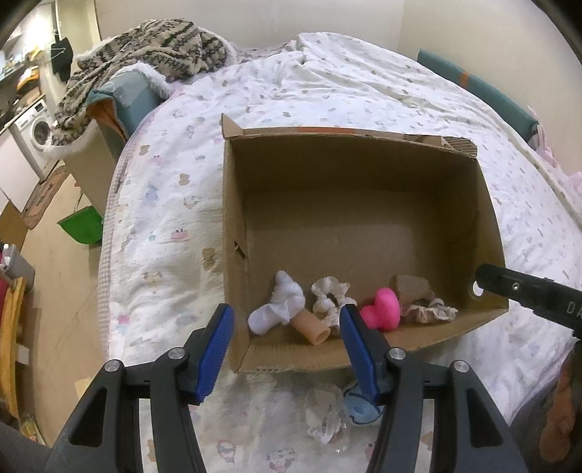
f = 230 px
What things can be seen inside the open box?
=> A white item, a beige tube, scrunched fabric pieces and a bright pink object
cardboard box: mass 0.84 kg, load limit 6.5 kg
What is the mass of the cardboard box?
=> 0.84 kg
Estimate how far the cream scrunchie located at (x=329, y=297) lies from the white sock located at (x=280, y=307) in the physical scene. (Unit: inches)
=> 2.2 inches
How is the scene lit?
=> Brightly, with soft, even light
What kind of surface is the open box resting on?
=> A bed with a white patterned cover
What distance is the cardboard box located at (x=365, y=141) from the camera at? (Unit: inches)
=> 7.6 inches
distance camera the surface at (x=293, y=345)
(Unit: inches)
=> 8.1 inches
Along the viewing direction, how far away is the white sock located at (x=280, y=307)? (Unit: inches)
=> 8.4 inches
